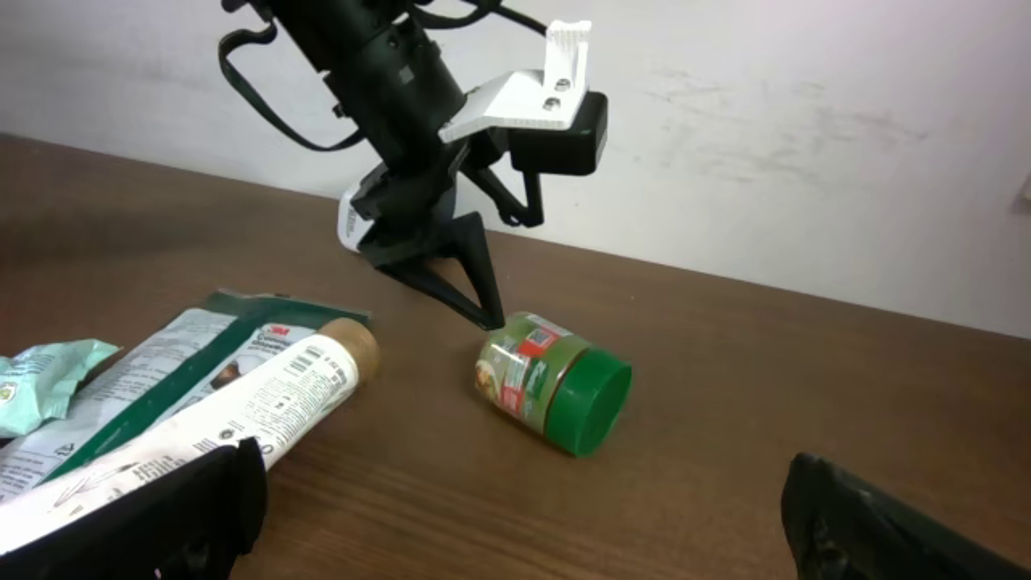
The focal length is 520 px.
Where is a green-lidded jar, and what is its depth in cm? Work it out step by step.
Position in the image: (553, 379)
Edges: (486, 340), (616, 418)
Size in pixels = √((616 - 486)² + (418 - 340)²) = 152 px
Actual size ≈ 9.8 cm
Depth = focal length × actual size / size in pixels = 520 × 9.8 / 152 = 33.5 cm
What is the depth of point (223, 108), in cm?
68.7
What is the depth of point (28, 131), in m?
0.790
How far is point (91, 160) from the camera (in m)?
0.737
